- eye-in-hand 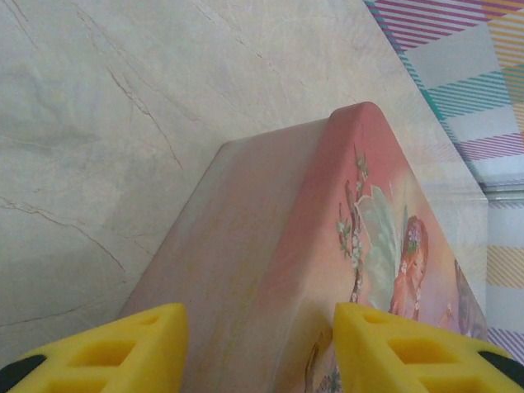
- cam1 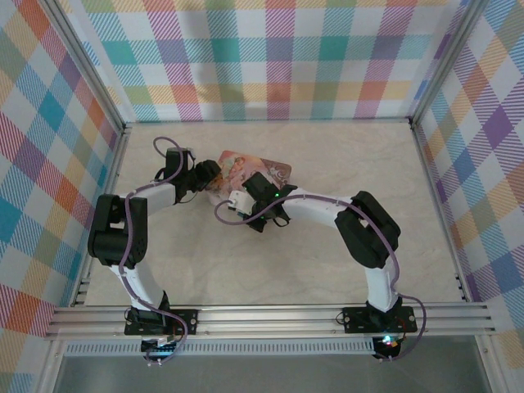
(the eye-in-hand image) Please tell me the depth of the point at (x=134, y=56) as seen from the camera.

around 5.7 in

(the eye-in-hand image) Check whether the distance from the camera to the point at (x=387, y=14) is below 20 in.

yes

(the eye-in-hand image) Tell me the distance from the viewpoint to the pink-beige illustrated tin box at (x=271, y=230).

around 4.4 in

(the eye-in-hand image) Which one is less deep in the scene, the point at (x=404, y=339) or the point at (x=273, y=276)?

the point at (x=404, y=339)

